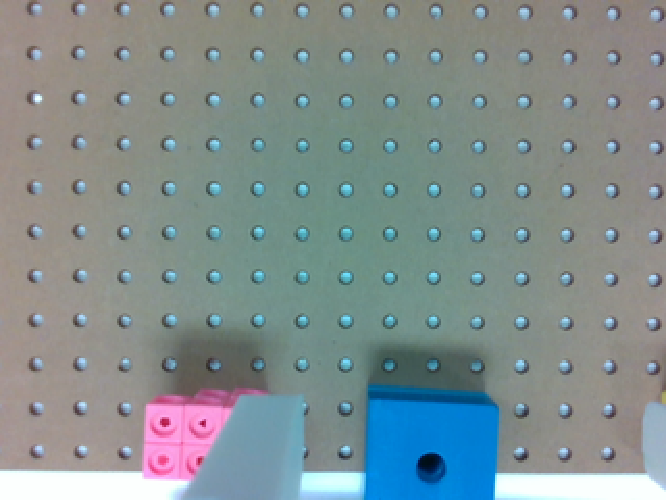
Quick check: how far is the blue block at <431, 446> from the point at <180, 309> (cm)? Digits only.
15.6
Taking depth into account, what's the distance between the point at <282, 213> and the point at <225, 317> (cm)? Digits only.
6.7
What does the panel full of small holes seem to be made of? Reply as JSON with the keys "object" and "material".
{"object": "panel with holes", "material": "hardboard"}
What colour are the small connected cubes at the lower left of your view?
The small connected cubes are pink.
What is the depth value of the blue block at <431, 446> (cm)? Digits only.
33.0
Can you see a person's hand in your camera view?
No, there's no hand in view.
